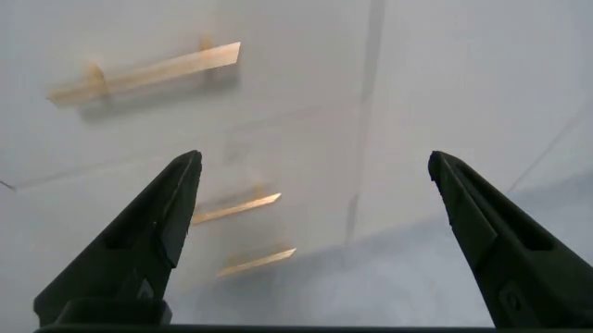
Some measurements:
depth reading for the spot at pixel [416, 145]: 0.548 m
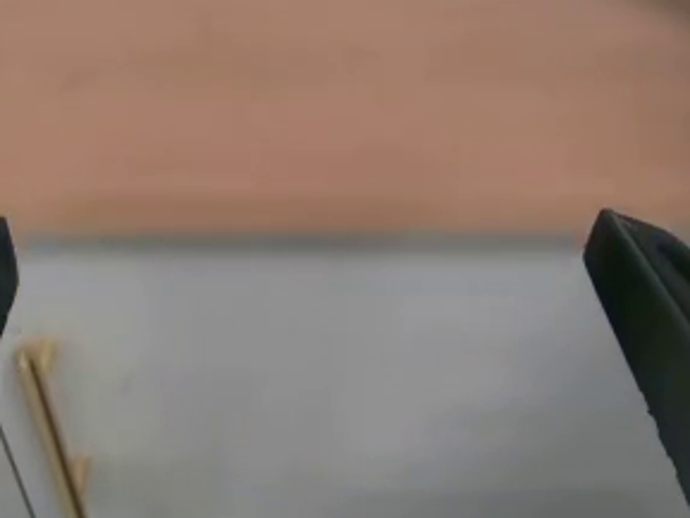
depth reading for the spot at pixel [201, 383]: 0.355 m
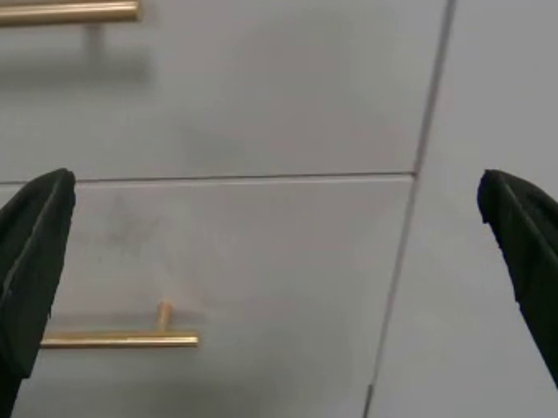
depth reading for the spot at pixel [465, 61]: 0.288 m
